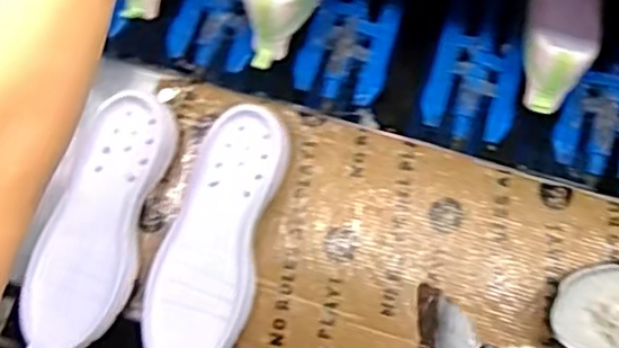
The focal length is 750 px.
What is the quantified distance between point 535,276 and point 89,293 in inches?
15.65

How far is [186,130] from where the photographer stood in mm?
727

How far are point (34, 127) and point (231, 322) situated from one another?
14.25 inches

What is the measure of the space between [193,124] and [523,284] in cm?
34.7

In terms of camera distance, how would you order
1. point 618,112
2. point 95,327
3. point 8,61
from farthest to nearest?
point 618,112
point 95,327
point 8,61

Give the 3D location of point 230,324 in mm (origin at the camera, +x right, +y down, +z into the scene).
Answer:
(-68, 131, 662)

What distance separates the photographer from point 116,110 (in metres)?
0.71

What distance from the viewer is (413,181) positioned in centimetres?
70.4

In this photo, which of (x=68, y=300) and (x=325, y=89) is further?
(x=325, y=89)

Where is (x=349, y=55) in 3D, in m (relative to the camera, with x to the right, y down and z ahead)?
(0.041, -0.122, 0.767)

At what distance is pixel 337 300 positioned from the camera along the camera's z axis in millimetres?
686

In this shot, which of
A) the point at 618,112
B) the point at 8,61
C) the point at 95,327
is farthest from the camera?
the point at 618,112

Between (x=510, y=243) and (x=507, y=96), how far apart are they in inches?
6.15

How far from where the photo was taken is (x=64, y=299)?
0.67 m

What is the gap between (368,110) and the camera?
2.528 ft

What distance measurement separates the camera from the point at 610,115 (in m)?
0.74

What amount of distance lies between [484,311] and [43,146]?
1.480 ft

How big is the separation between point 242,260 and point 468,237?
209 millimetres

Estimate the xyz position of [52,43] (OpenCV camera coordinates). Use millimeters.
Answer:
(-112, -57, 334)

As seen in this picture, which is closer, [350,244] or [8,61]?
[8,61]

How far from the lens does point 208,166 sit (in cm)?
69.3

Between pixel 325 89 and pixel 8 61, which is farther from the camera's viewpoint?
pixel 325 89

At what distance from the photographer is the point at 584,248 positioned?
2.232ft
